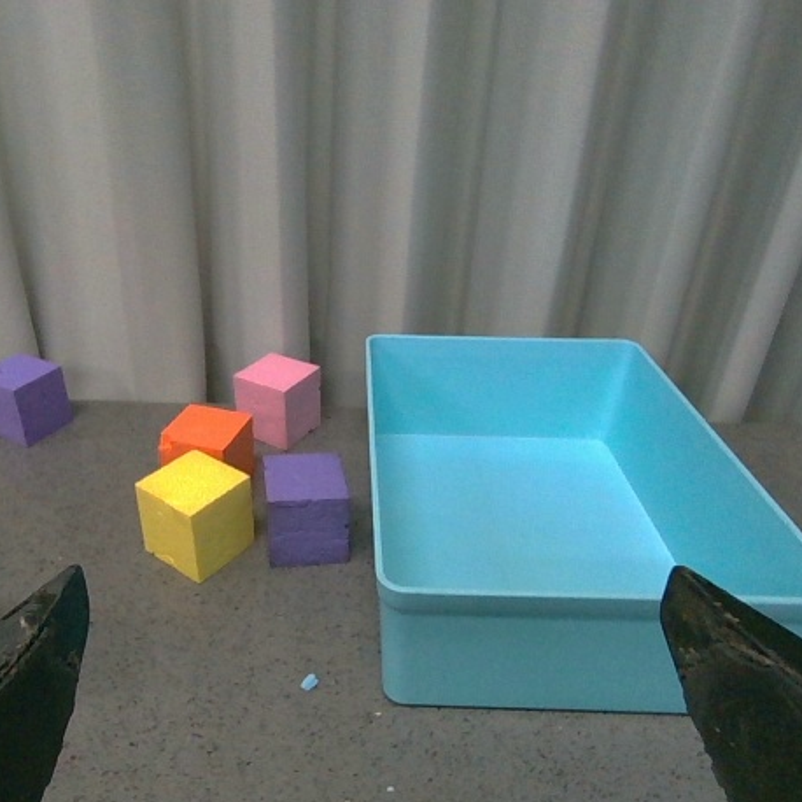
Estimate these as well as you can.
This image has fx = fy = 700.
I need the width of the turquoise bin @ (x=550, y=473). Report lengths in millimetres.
277
